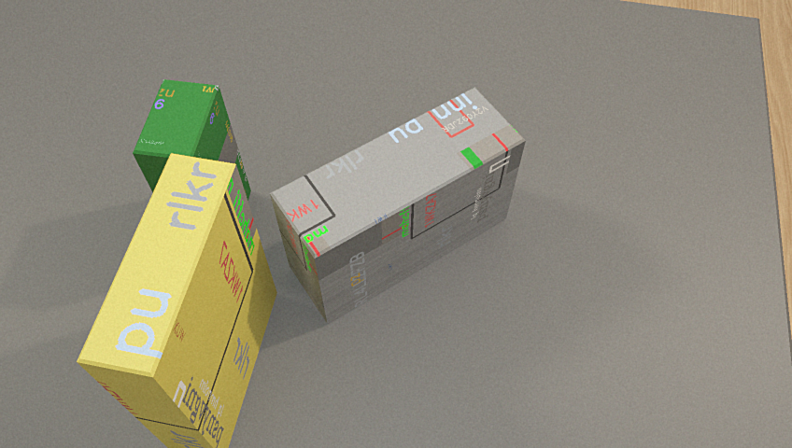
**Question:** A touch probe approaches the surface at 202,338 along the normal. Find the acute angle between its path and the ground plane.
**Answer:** approximately 0°

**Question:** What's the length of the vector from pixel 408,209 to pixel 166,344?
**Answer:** approximately 9.4 cm

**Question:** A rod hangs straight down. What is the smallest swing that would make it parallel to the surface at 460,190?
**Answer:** approximately 0°

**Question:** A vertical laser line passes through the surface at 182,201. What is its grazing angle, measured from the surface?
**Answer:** approximately 90°

